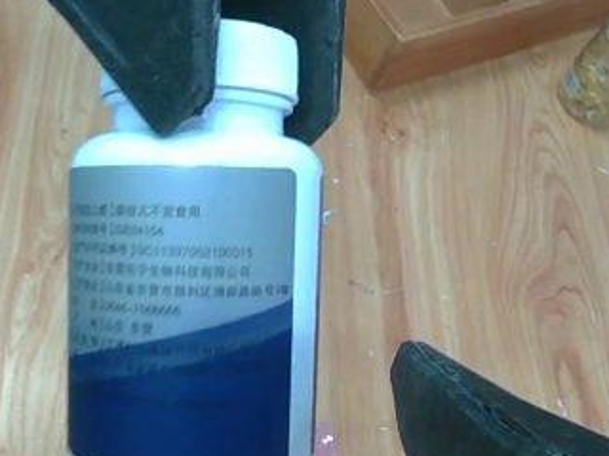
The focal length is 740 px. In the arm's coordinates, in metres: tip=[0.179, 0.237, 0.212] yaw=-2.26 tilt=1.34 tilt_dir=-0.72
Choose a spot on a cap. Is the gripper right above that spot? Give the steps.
Cap: pixel (257, 54)
Going straight down, the gripper lands at: (171, 360)
Offset right in the picture ≈ 0.009 m
Offset up in the picture ≈ 0.042 m
Picture right, in the arm's axes = (cos(yaw), sin(yaw)) = (cos(-2.26), sin(-2.26)) = (-0.636, -0.772)
Picture up, in the arm's axes = (-sin(yaw), cos(yaw)) = (0.772, -0.636)
Move = offset right × picture right + offset up × picture up = 0.009 × (-0.636, -0.772) + 0.042 × (0.772, -0.636) = (0.027, -0.034) m
New position = tip + move = (0.179, 0.237) + (0.027, -0.034) = (0.206, 0.203) m
Length of the move = √(0.027² + (-0.034)²) = 0.043 m
Lined up (within 0.02 m)? 0.043 ≥ 0.02, so no
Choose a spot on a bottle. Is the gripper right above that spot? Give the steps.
Bottle: pixel (195, 221)
Going straight down, the gripper lands at: (171, 360)
Offset right in the picture ≈ -0.001 m
Offset up in the picture ≈ 0.012 m
Picture right, in the arm's axes = (cos(yaw), sin(yaw)) = (cos(-2.26), sin(-2.26)) = (-0.636, -0.772)
Picture up, in the arm's axes = (-sin(yaw), cos(yaw)) = (0.772, -0.636)
Move = offset right × picture right + offset up × picture up = -0.001 × (-0.636, -0.772) + 0.012 × (0.772, -0.636) = (0.010, -0.007) m
New position = tip + move = (0.179, 0.237) + (0.010, -0.007) = (0.189, 0.230) m
Length of the move = √(0.010² + (-0.007)²) = 0.012 m
Lined up (within 0.02 m)? 0.012 < 0.02, so yes
